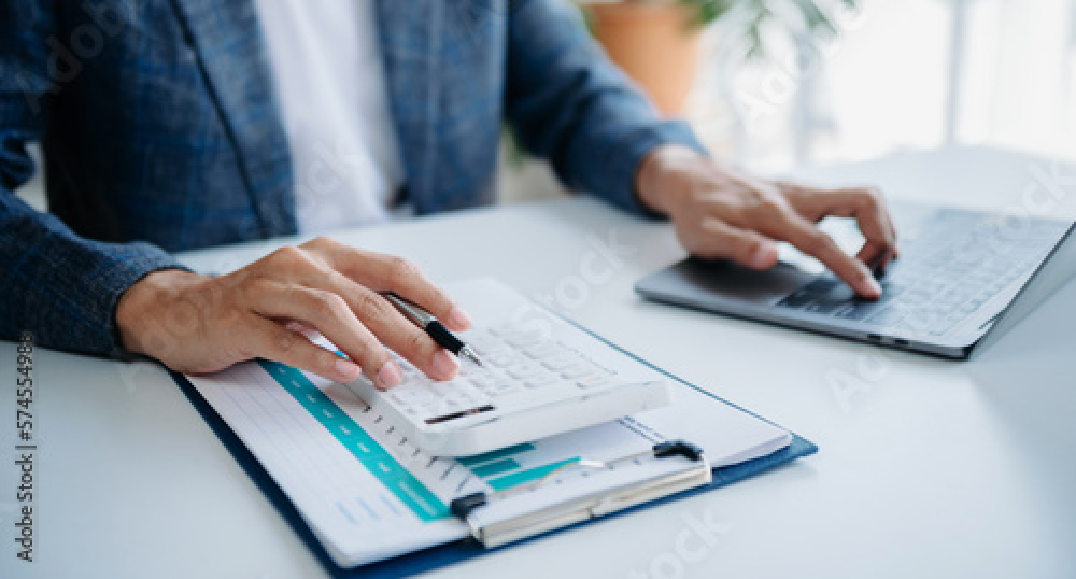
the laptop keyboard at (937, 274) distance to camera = 88.9 centimeters.
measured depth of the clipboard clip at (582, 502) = 64.6 centimeters.
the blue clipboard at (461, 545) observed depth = 63.0 centimeters.
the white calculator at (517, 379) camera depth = 72.1 centimeters.
